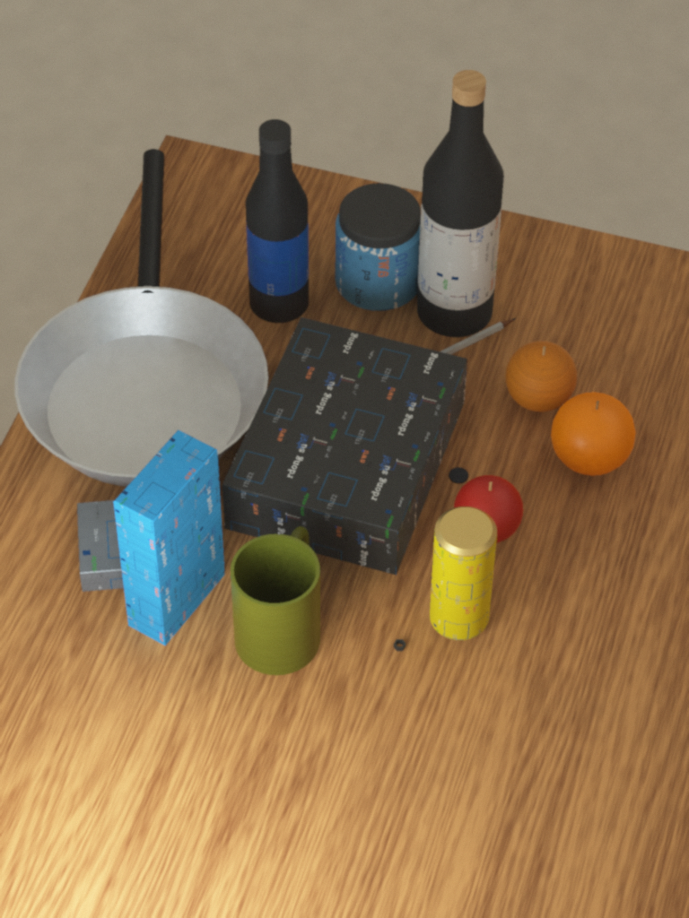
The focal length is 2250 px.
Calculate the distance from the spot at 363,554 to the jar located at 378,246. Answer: 0.32 meters.
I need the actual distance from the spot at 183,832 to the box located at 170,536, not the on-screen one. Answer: 0.25 meters.
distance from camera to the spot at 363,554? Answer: 2.04 meters.
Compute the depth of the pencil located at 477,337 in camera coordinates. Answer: 2.22 meters.
